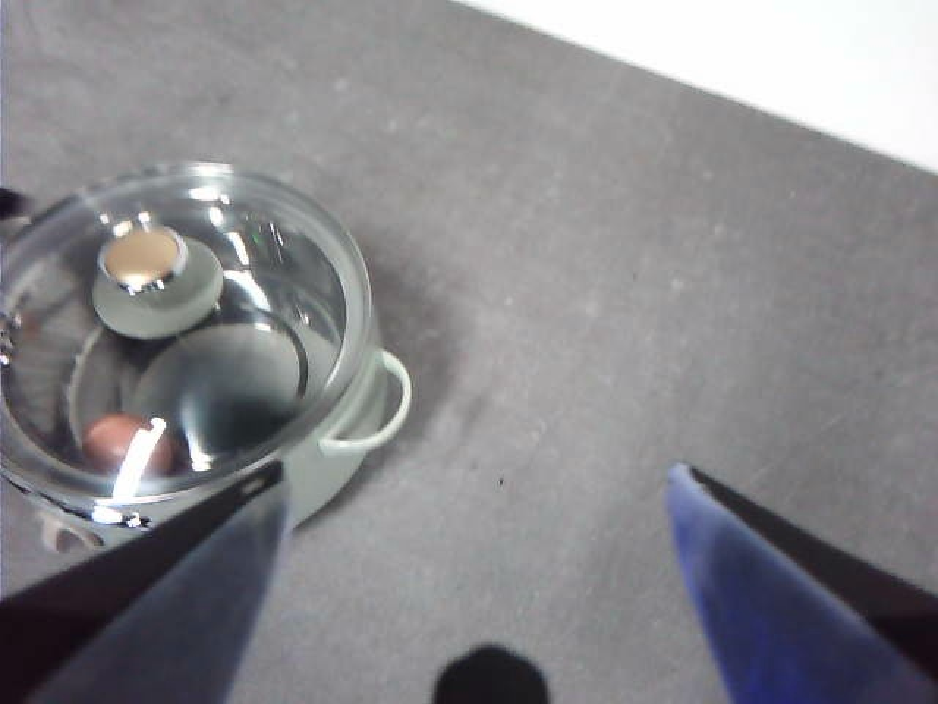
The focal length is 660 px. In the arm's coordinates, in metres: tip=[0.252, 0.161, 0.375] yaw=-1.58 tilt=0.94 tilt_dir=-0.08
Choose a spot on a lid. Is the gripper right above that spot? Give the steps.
Lid: pixel (280, 280)
Spot straight below the gripper: (417, 683)
Gap right in the image: about -0.122 m
Gap up in the image: about 0.264 m
Image right, in the arm's axes = (cos(yaw), sin(yaw)) = (cos(-1.58), sin(-1.58)) = (-0.009, -1.000)
Image up, in the arm's axes = (-sin(yaw), cos(yaw)) = (1.000, -0.009)
Move = gap right * image right + gap up * image up = -0.122 * (-0.009, -1.000) + 0.264 * (1.000, -0.009) = (0.265, 0.120) m
Target = tip + move = (0.252, 0.161) + (0.265, 0.120) = (0.517, 0.281) m
Distance to move = sqrt(0.265^2 + 0.120^2) = 0.291 m
Lined up (within 0.02 m)? 0.291 >= 0.02, so no
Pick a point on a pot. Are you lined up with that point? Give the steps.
Pot: pixel (353, 431)
Spot straight below the gripper: (417, 683)
Gap right in the image: about -0.050 m
Gap up in the image: about 0.126 m
Image right, in the arm's axes = (cos(yaw), sin(yaw)) = (cos(-1.58), sin(-1.58)) = (-0.009, -1.000)
Image up, in the arm's axes = (-sin(yaw), cos(yaw)) = (1.000, -0.009)
Move = gap right * image right + gap up * image up = -0.050 * (-0.009, -1.000) + 0.126 * (1.000, -0.009) = (0.126, 0.049) m
Target = tip + move = (0.252, 0.161) + (0.126, 0.049) = (0.378, 0.210) m
Distance to move = sqrt(0.126^2 + 0.049^2) = 0.135 m
Lined up (within 0.02 m)? 0.135 >= 0.02, so no
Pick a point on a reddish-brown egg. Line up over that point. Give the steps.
Reddish-brown egg: pixel (125, 442)
Spot straight below the gripper: (417, 683)
Gap right in the image: about -0.193 m
Gap up in the image: about 0.124 m
Image right, in the arm's axes = (cos(yaw), sin(yaw)) = (cos(-1.58), sin(-1.58)) = (-0.009, -1.000)
Image up, in the arm's axes = (-sin(yaw), cos(yaw)) = (1.000, -0.009)
Move = gap right * image right + gap up * image up = -0.193 * (-0.009, -1.000) + 0.124 * (1.000, -0.009) = (0.126, 0.192) m
Target = tip + move = (0.252, 0.161) + (0.126, 0.192) = (0.378, 0.353) m
Distance to move = sqrt(0.126^2 + 0.192^2) = 0.230 m
Lined up before the move (within 0.02 m)? 0.230 >= 0.02, so no
